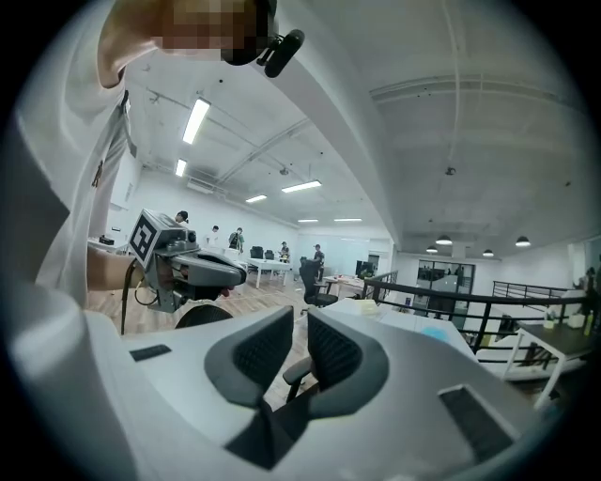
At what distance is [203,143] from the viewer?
116.88 inches

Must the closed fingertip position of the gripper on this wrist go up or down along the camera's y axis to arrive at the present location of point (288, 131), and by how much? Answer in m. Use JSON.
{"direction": "up", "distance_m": 2.226}

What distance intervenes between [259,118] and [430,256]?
9345 millimetres

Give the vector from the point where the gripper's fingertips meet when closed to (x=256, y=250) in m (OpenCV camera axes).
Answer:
(-2.154, 0.620, 6.565)

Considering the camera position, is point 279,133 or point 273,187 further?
point 273,187

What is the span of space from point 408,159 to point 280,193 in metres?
5.252

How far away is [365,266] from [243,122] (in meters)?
4.970

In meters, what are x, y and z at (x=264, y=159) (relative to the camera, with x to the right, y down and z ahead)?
(-1.139, -2.392, 3.972)

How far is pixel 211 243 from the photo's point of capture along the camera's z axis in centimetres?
531.1

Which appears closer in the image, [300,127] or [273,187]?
[300,127]

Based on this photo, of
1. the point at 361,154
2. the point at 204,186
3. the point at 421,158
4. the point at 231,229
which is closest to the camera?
the point at 361,154

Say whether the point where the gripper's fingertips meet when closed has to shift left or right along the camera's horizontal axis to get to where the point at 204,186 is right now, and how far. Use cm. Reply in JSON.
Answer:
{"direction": "left", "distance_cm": 382.5}

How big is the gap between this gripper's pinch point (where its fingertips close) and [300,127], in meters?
3.161

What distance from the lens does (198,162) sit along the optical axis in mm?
3928

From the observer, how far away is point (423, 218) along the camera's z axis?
4723 millimetres

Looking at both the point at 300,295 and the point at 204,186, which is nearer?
the point at 300,295

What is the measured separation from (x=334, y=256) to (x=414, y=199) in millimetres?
4316

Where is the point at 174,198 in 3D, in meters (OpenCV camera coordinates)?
(-4.873, -1.454, 4.238)

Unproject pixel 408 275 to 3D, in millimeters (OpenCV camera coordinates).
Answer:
(5816, 2137, 6471)

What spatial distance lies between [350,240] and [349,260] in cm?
103.0

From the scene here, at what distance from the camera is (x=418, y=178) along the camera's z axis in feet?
9.825

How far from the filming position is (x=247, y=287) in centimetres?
391.4

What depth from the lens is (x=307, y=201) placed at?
7.005m

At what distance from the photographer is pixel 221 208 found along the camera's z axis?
5.612 m

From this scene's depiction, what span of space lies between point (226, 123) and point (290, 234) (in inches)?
252.46

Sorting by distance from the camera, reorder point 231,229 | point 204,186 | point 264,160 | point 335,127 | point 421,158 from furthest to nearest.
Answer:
point 231,229 > point 204,186 > point 264,160 > point 421,158 > point 335,127

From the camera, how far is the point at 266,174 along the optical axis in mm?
4896
